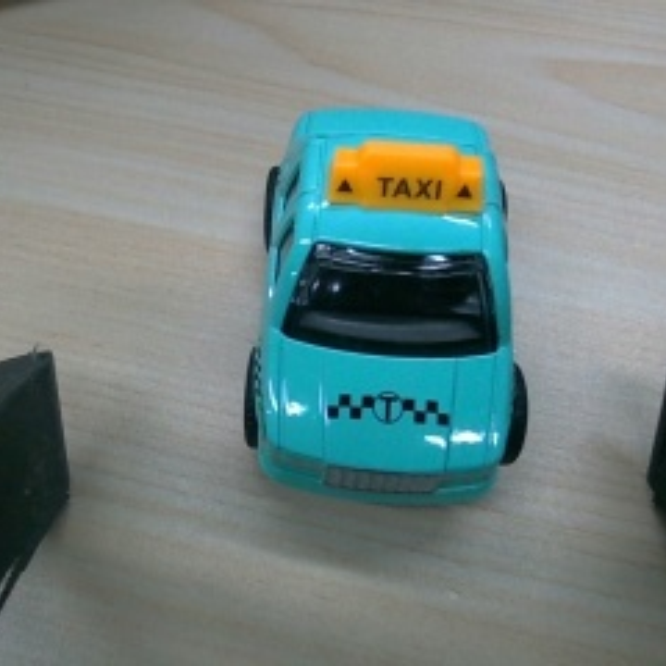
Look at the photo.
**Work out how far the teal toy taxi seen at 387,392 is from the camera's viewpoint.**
It's about 80 mm away.

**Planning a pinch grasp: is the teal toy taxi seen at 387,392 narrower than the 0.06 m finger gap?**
yep

